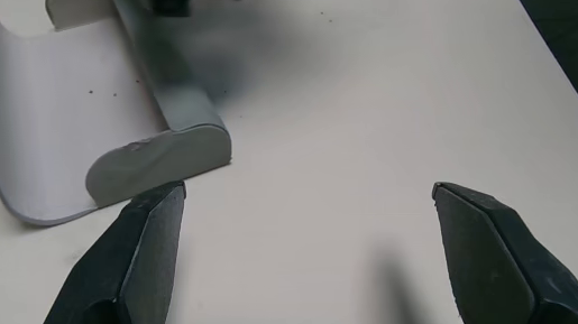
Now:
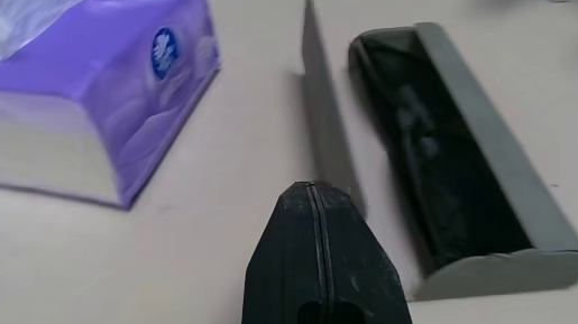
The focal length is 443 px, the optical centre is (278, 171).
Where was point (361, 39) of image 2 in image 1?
out of view
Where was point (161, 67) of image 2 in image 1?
out of view
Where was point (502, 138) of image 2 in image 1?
[163, 53]
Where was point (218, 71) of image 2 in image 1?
out of view
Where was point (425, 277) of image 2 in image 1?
[93, 183]
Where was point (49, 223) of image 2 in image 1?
out of view
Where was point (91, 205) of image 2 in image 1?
out of view
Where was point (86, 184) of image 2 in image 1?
out of view
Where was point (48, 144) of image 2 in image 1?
out of view
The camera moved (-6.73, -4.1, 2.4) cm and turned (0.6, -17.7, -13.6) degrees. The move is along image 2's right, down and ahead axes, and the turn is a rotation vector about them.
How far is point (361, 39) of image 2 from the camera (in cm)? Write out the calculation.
Match in image 1: out of view, so can't triangulate
Depth ≈ 24.6 cm
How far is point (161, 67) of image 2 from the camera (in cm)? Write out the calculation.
Match in image 1: out of view, so can't triangulate
Depth ≈ 21.3 cm
